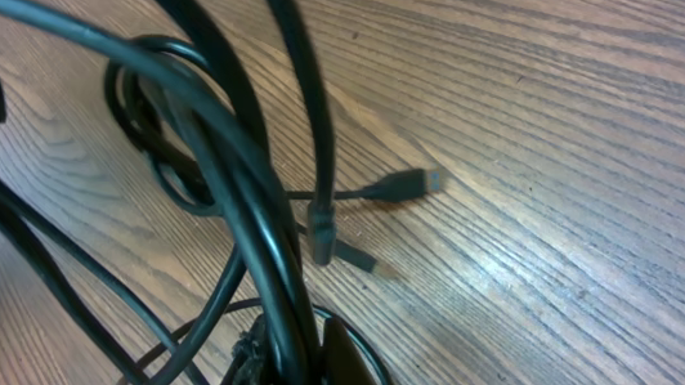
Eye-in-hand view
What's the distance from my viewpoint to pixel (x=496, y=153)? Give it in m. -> around 0.242 m
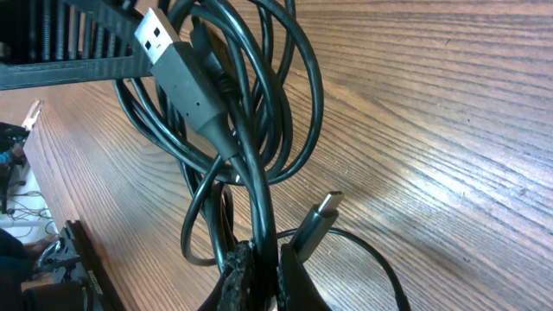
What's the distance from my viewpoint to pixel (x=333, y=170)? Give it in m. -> around 0.249 m
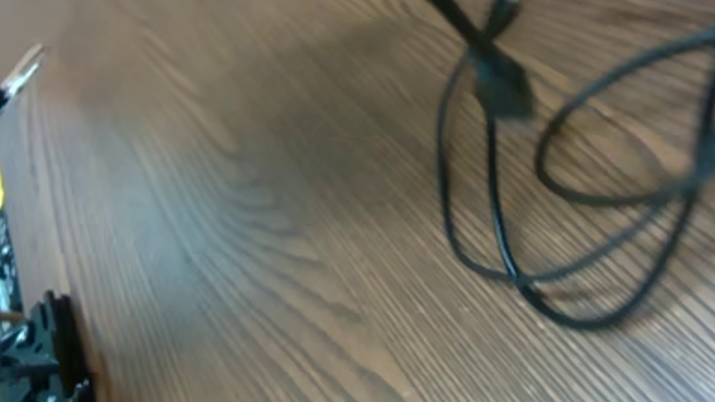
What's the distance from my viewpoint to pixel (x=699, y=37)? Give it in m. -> around 0.274 m
